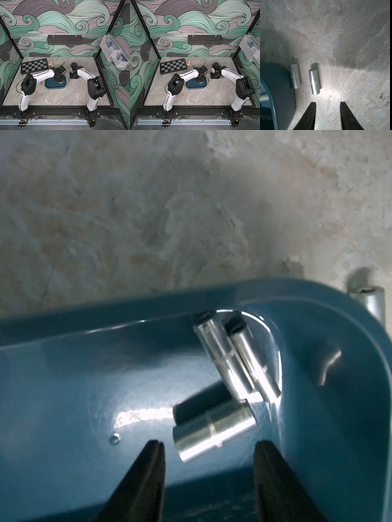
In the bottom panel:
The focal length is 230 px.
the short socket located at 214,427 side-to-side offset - right: 2 mm
